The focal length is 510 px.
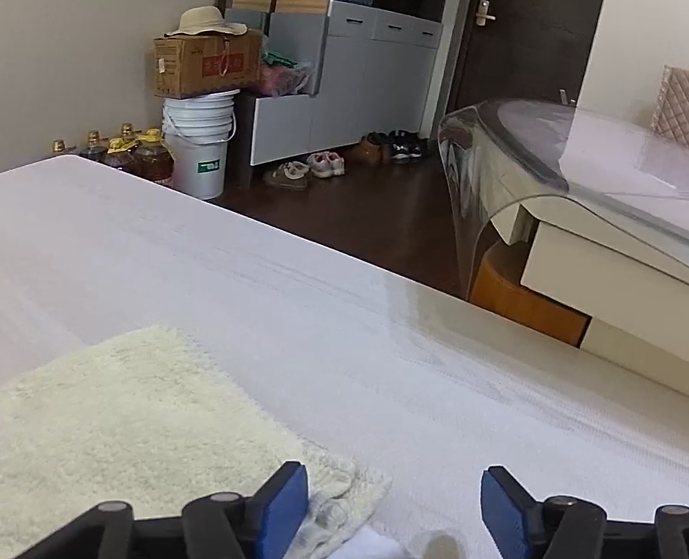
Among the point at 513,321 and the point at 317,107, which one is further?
the point at 317,107

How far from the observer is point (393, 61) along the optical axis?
105.50 inches

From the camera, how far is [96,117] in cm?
176.8

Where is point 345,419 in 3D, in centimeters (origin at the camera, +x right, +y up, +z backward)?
(0.0, -5.7, -20.6)

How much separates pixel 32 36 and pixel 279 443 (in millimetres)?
1876

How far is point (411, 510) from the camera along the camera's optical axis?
0.167 metres

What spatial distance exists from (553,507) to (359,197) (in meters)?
2.249

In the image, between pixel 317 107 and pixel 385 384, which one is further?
pixel 317 107

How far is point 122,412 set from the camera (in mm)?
169

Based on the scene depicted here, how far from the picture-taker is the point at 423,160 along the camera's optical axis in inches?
119.55

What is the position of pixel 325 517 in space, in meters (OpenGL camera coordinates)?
(-0.007, -0.074, -0.149)

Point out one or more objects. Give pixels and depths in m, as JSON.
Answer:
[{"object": "white tag", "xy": [363, 557], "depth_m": 0.139}, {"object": "towel", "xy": [101, 428], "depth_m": 0.160}]

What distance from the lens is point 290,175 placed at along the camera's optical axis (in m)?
2.263

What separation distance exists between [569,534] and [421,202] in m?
2.329

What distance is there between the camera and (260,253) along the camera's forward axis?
33.1 centimetres

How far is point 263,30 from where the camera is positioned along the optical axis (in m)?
2.266

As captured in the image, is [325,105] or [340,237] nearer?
[340,237]

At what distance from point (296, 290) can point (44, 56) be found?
5.840ft
